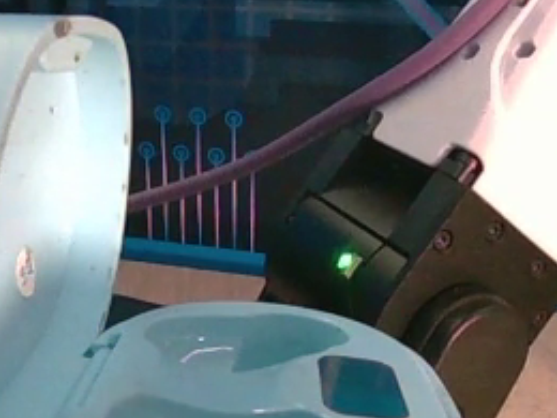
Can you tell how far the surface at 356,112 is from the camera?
Estimated at 0.279 m.

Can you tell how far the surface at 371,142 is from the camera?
Estimated at 0.264 m.

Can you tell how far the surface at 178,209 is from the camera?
Estimated at 0.848 m.

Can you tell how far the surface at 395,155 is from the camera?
Estimated at 0.253 m.

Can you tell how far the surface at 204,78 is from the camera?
Estimated at 0.791 m.

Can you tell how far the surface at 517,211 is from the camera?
Estimated at 0.236 m.

